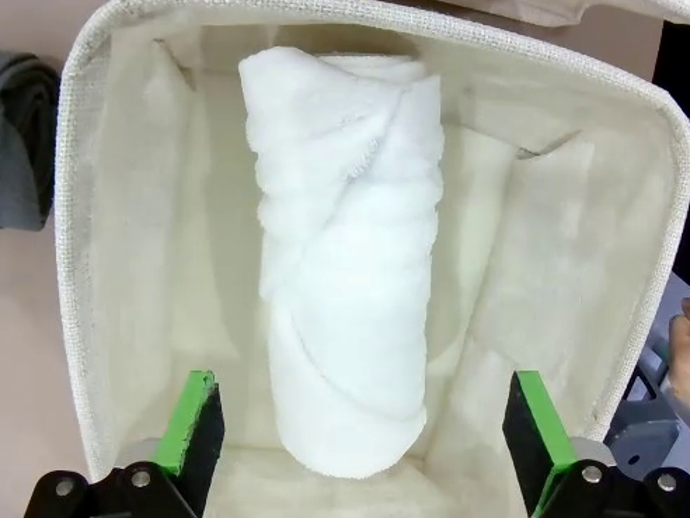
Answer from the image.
what depth is the point at x=299, y=55 at
Tell me briefly.
Estimated at 6.7 inches.

what depth is the point at x=321, y=73 at
Tell me briefly.
Estimated at 6.8 inches.

what depth is the point at x=341, y=466 at
Tell me briefly.
Estimated at 10.2 inches.

